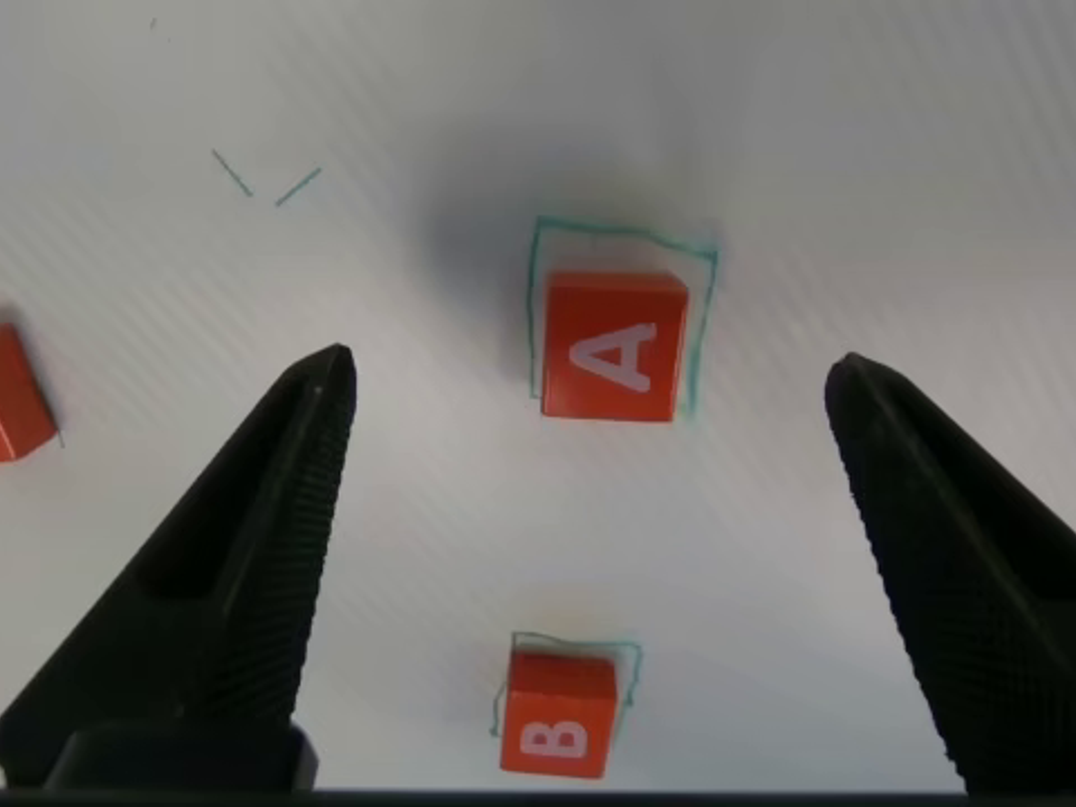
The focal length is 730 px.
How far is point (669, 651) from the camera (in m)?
0.201
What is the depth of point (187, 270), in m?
0.165
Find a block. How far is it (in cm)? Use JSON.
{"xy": [613, 344], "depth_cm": 15.2}
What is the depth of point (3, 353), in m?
0.167
